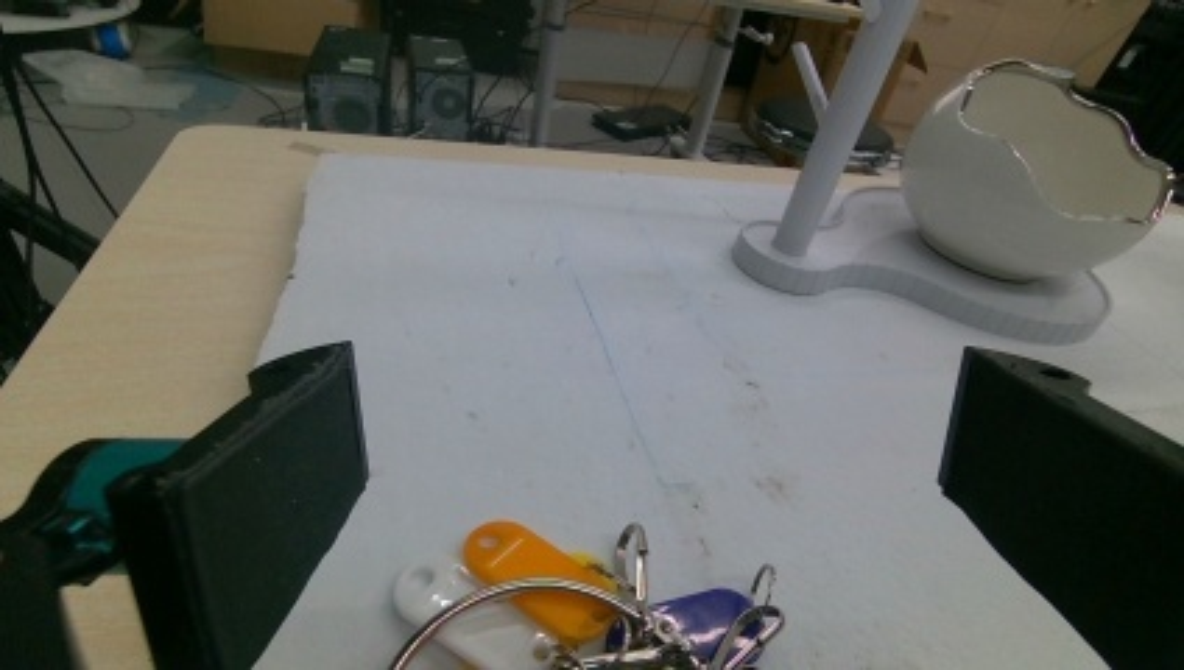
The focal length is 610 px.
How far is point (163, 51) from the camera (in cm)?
227.4
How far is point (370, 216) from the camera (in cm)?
32.2
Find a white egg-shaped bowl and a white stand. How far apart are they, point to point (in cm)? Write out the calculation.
White egg-shaped bowl: pixel (1037, 191), depth ≈ 31.2 cm
White stand: pixel (869, 255), depth ≈ 35.9 cm
Difference in the image plane ≈ 7.2 cm
Depth difference = 35.9 − 31.2 = 4.7 cm
Straight-line distance = √(difference in the image plane² + depth difference²) = √(7.2² + 4.7²) = 8.6 cm
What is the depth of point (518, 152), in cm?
46.9
